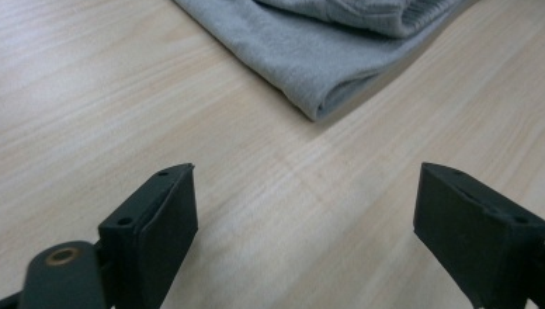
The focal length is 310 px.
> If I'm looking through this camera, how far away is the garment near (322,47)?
~17 centimeters
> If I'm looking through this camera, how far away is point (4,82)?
~14 centimeters
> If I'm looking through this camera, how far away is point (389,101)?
~16 centimeters
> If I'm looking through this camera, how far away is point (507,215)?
~6 centimeters
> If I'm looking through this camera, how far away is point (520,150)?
~15 centimeters
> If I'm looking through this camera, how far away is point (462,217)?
~7 centimeters
